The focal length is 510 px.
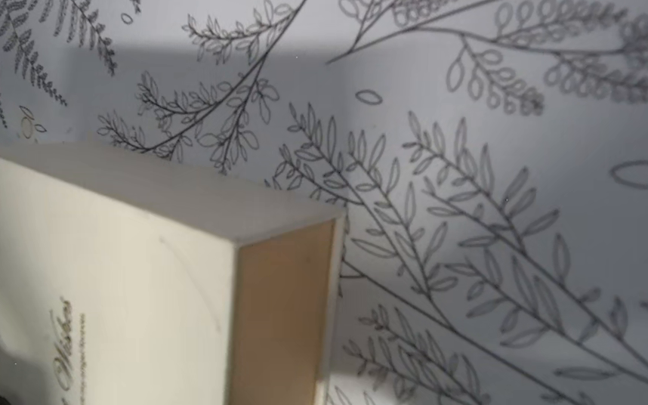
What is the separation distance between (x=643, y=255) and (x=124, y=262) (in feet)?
0.283

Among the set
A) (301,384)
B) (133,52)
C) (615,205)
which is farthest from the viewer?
(133,52)

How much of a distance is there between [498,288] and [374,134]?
35mm

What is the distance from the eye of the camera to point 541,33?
0.086 metres

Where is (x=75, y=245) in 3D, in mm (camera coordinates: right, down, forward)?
(-51, 8, 100)

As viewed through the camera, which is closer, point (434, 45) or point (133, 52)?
point (434, 45)

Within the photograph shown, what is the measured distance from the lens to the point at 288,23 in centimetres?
11.1

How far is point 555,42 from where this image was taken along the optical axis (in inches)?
3.34

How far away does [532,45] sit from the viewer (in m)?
0.087

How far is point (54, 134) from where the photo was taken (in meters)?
0.167

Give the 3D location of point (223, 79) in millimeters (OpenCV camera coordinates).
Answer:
(-25, -28, 123)

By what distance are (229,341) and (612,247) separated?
0.062 m

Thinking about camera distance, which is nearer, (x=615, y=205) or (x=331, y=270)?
(x=615, y=205)

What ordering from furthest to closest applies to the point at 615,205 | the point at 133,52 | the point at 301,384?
the point at 133,52 → the point at 301,384 → the point at 615,205

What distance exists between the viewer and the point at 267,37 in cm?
11.4

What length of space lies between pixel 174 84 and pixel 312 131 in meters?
0.046

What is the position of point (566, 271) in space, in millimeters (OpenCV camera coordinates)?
(39, 11, 89)

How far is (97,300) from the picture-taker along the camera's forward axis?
0.097m

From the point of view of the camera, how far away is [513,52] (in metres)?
0.088

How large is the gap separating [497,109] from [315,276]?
4.4 centimetres

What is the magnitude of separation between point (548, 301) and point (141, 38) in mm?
116

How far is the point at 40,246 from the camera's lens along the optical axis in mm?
107

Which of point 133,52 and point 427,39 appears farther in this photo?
point 133,52
